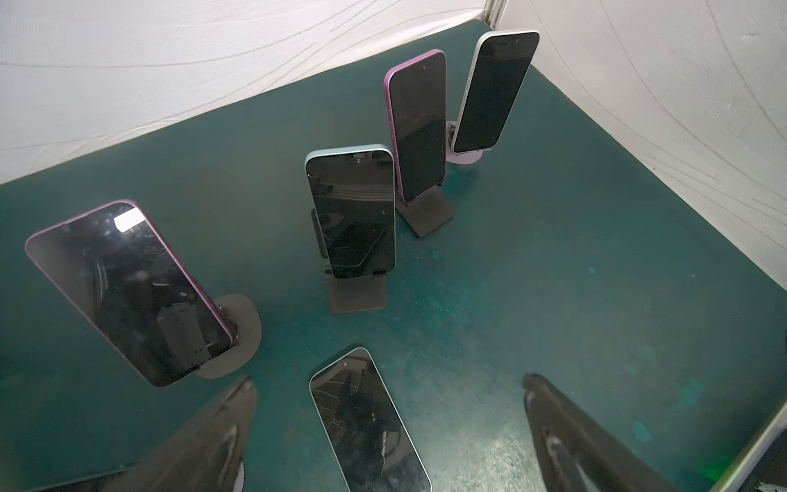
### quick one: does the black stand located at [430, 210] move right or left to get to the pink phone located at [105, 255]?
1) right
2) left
2

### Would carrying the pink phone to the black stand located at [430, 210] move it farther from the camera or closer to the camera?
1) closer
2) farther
2

